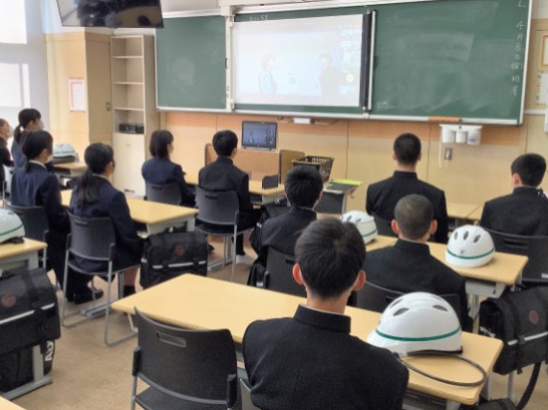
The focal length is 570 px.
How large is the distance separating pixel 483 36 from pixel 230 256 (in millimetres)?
3065

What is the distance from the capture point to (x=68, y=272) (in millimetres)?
4167

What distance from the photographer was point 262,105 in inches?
251

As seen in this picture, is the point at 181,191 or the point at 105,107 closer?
the point at 181,191

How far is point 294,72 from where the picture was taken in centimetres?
611

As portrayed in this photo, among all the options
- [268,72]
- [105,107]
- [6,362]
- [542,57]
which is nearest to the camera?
[6,362]

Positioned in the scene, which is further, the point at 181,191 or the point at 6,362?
the point at 181,191

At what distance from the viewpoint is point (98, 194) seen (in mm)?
3704

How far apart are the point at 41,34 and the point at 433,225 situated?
7.17 m

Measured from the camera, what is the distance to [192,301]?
2.31 metres

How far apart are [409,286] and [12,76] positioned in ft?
23.1

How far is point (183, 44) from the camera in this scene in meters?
6.91

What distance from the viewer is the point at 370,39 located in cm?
551

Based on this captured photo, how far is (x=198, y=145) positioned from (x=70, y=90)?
6.77 feet

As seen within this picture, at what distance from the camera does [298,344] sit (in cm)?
143

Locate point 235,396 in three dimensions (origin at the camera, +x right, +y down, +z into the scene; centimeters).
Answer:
(-12, 62, 183)

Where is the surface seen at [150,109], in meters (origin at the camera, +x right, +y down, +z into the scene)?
(-1.62, -1.25, 7.40)

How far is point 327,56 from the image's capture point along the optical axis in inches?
230

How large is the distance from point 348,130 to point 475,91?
139 centimetres

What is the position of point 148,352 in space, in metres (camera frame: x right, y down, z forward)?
(-0.44, 0.52, 1.99)

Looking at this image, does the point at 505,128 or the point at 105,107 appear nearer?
the point at 505,128

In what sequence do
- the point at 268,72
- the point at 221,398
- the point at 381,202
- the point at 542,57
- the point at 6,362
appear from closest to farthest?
the point at 221,398 → the point at 6,362 → the point at 381,202 → the point at 542,57 → the point at 268,72

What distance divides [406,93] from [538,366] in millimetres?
3421
